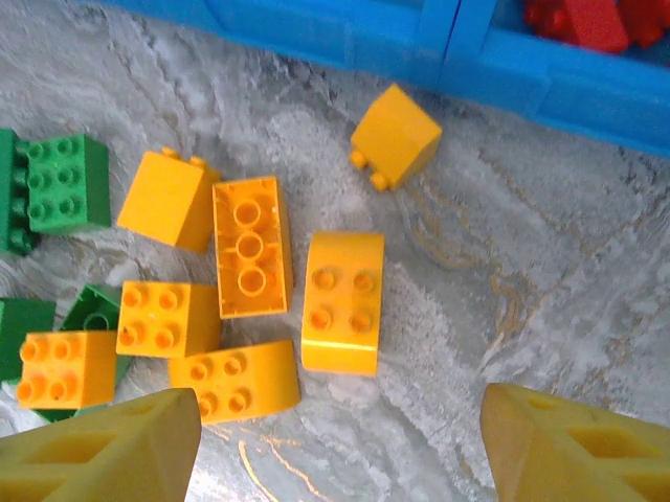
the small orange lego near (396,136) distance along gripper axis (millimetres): 118
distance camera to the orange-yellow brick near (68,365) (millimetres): 171
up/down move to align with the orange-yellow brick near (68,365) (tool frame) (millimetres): 45 down
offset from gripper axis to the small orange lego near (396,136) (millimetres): 26 to the right, then 40 up
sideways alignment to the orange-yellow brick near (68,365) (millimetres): 114 to the left
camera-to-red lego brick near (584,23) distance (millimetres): 174
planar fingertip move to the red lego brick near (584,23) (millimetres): 106 to the right, then 86 up
